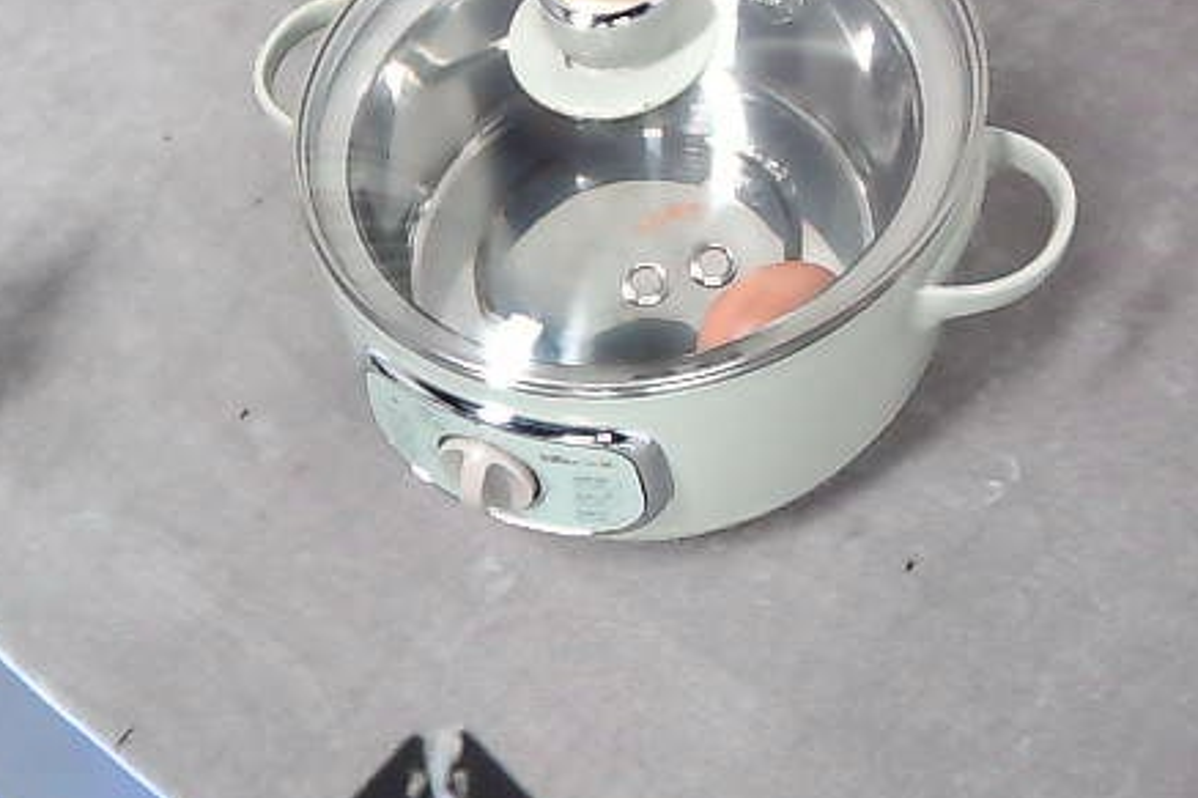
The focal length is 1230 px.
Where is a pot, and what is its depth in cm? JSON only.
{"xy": [533, 218], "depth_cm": 55.2}
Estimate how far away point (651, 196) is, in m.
0.548
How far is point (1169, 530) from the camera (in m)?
0.474
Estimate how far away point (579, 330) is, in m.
0.529
